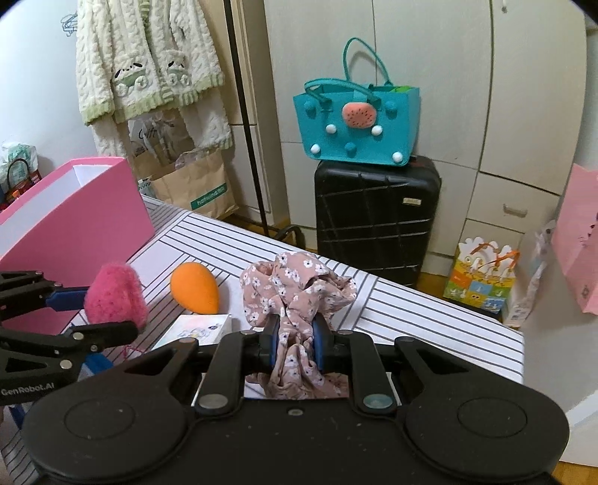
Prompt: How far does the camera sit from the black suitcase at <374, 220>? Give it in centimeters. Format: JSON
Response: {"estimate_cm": 73.2}

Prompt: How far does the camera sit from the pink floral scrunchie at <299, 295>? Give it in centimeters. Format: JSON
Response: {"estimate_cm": 14.0}

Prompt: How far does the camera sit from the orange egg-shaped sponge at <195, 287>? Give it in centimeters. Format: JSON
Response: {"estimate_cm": 20.6}

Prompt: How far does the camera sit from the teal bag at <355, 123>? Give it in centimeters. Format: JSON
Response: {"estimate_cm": 59.4}

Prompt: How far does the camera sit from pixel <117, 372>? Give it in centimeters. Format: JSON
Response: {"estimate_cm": 6.3}

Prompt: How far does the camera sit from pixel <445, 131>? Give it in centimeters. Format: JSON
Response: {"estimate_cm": 67.8}

